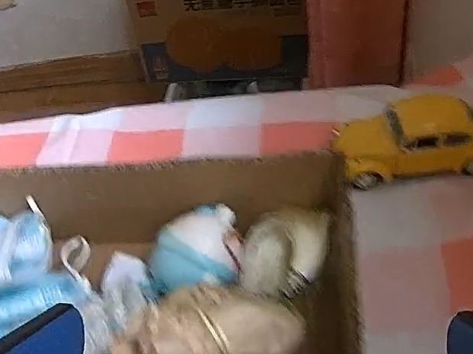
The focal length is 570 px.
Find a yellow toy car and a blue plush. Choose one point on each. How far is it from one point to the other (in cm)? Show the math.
Yellow toy car: pixel (420, 138), depth ≈ 34.0 cm
Blue plush: pixel (196, 250), depth ≈ 27.8 cm
Gap in the image plane ≈ 14.2 cm
Depth gap = 34.0 - 27.8 = 6.2 cm
Straight-line distance = √(gap in the image plane² + depth gap²) = √(14.2² + 6.2²) = 15.5 cm
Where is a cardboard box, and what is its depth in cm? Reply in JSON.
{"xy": [134, 192], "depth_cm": 30.7}
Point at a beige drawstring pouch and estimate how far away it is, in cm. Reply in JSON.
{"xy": [210, 336], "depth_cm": 21.6}
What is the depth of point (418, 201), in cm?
34.7
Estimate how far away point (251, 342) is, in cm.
22.4
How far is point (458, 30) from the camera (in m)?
0.55
